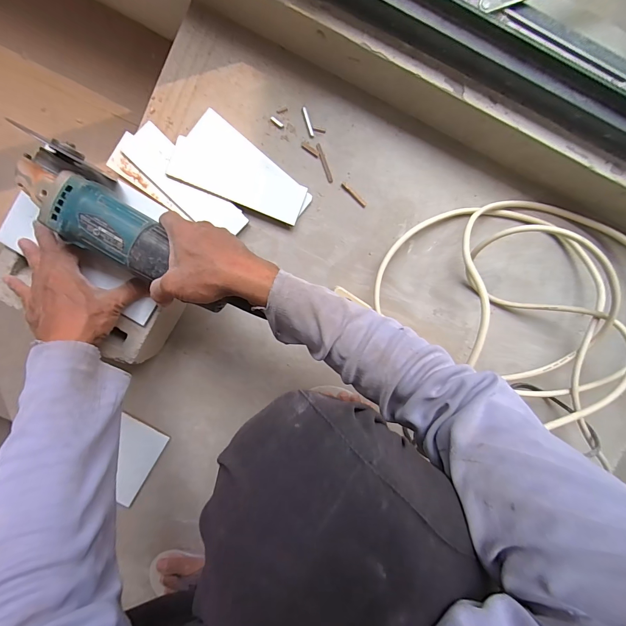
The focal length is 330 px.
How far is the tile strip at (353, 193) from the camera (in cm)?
50.1
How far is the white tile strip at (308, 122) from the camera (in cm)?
49.0
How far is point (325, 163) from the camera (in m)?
0.492
